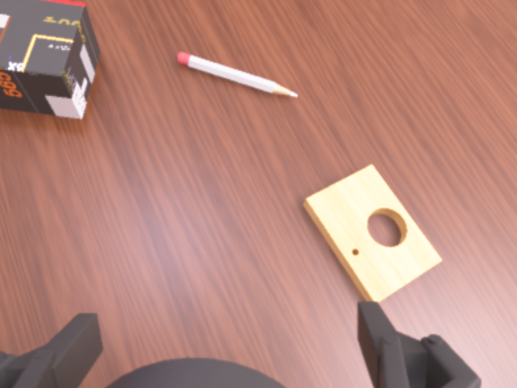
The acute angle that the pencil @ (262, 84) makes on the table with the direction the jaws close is 18 degrees.
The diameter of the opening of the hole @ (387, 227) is 3 cm.
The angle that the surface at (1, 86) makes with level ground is 90 degrees.
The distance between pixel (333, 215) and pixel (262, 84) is 12 cm.
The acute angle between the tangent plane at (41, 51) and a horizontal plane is 0 degrees.
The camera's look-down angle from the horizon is 65 degrees.
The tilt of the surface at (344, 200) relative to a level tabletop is 0 degrees.
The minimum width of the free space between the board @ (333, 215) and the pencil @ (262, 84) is 8 cm.
